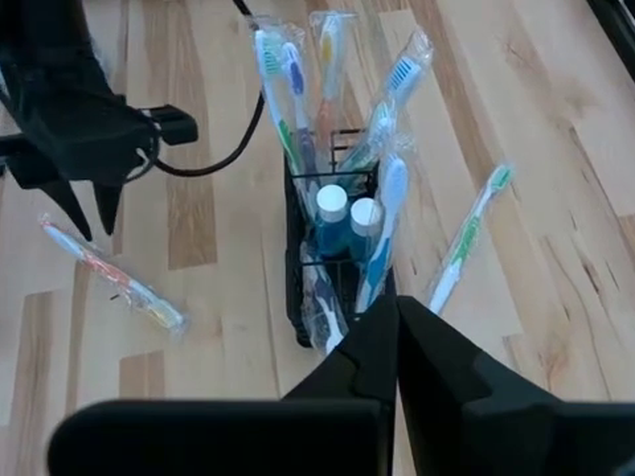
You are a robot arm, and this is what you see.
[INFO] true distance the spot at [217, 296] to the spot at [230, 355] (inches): 2.2
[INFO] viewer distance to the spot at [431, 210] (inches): 16.6
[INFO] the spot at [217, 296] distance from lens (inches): 15.9
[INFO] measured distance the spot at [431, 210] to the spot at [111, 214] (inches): 11.5
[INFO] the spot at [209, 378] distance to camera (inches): 14.8
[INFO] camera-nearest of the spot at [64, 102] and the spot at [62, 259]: spot at [64, 102]
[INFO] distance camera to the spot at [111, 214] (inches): 15.0
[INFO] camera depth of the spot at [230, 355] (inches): 15.0
